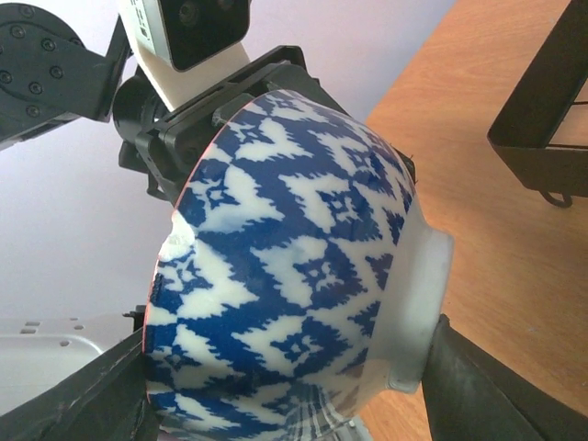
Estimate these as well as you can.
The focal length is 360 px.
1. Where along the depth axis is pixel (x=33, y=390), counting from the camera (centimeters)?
23.4 centimeters
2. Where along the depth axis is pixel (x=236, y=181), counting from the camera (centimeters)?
7.7 centimeters
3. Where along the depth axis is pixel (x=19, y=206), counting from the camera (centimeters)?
48.9 centimeters
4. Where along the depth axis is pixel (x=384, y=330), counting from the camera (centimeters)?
8.2 centimeters
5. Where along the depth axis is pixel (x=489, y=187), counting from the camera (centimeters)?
29.7 centimeters
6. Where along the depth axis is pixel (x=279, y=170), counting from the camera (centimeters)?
7.9 centimeters
